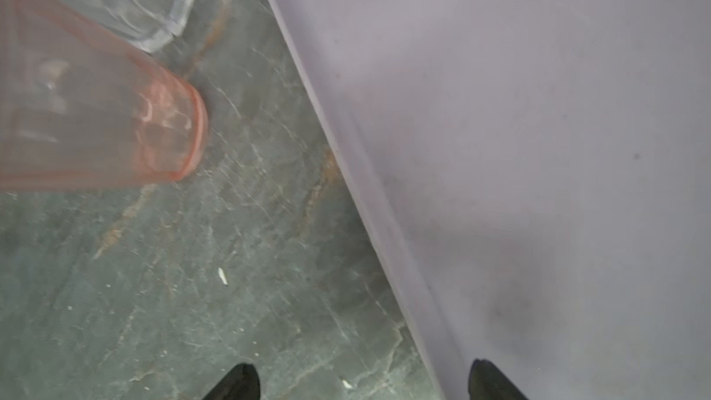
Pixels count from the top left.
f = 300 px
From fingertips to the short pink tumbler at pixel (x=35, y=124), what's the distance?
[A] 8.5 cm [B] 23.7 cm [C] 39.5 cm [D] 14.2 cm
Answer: [D] 14.2 cm
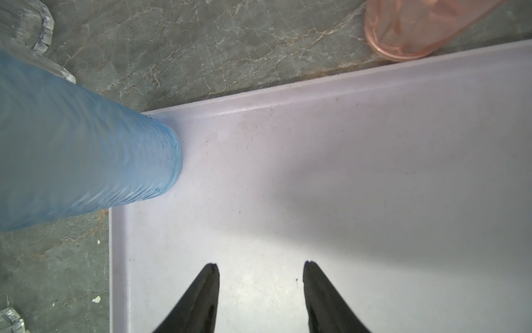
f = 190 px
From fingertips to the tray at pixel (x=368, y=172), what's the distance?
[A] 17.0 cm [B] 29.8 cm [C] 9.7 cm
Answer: [C] 9.7 cm
